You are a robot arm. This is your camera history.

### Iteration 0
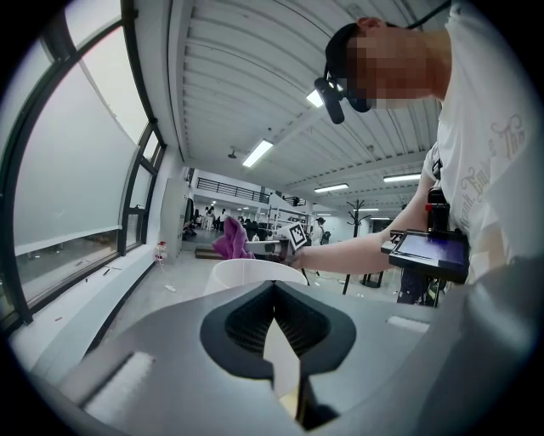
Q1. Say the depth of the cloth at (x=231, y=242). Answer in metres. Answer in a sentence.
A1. From where the picture was taken, the cloth at (x=231, y=242) is about 0.28 m away.

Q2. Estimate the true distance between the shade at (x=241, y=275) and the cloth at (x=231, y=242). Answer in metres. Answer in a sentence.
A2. The distance separating the shade at (x=241, y=275) and the cloth at (x=231, y=242) is roughly 0.08 m.

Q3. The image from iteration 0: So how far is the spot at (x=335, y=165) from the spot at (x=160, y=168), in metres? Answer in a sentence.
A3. The segment joining the spot at (x=335, y=165) and the spot at (x=160, y=168) has a length of 4.05 m.

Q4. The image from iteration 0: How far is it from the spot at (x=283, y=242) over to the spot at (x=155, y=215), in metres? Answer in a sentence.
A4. The spot at (x=283, y=242) and the spot at (x=155, y=215) sit about 2.98 m from each other.


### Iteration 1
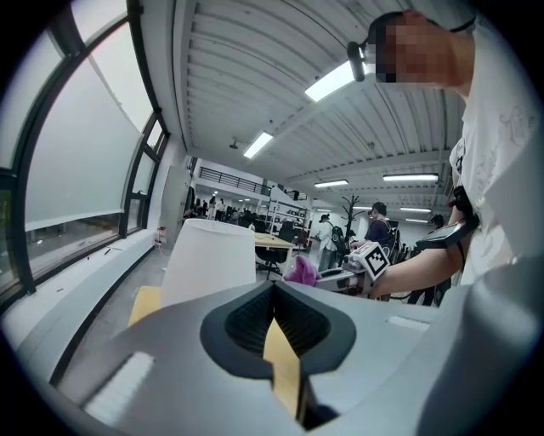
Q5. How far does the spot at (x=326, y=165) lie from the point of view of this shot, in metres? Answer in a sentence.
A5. From where the picture was taken, the spot at (x=326, y=165) is about 3.21 m away.

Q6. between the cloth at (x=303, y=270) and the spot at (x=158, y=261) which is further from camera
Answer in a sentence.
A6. Between the cloth at (x=303, y=270) and the spot at (x=158, y=261), the more distant from the lens is the spot at (x=158, y=261).

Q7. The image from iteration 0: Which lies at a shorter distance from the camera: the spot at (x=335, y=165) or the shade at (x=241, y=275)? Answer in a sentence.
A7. Between the spot at (x=335, y=165) and the shade at (x=241, y=275), the lens is nearest to the shade at (x=241, y=275).

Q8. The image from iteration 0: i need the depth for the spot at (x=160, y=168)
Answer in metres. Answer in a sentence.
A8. The camera is separated from the spot at (x=160, y=168) by 2.13 m.

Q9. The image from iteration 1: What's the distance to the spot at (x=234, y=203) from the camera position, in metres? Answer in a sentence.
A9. As far as I can tell, the spot at (x=234, y=203) is 4.81 m from the camera.

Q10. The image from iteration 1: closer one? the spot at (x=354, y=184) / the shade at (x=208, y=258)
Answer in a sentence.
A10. Measured from the camera, the closer of the spot at (x=354, y=184) and the shade at (x=208, y=258) is the shade at (x=208, y=258).

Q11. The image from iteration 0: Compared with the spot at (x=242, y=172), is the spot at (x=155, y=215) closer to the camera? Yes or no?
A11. Yes

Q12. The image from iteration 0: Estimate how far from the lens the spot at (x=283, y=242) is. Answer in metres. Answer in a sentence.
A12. In camera coordinates, the spot at (x=283, y=242) has a depth of 0.34 m.

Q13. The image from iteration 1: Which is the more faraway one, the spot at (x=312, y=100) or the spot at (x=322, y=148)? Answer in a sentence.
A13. Depth comparison of the spot at (x=312, y=100) and the spot at (x=322, y=148): the farther is the spot at (x=322, y=148).

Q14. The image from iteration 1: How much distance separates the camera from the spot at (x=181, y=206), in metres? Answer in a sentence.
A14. From the lens, the spot at (x=181, y=206) is about 2.72 m away.

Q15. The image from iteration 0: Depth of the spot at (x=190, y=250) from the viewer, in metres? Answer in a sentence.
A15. The spot at (x=190, y=250) has a depth from the camera of 3.43 m.

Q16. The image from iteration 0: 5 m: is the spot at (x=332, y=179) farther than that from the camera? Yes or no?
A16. No

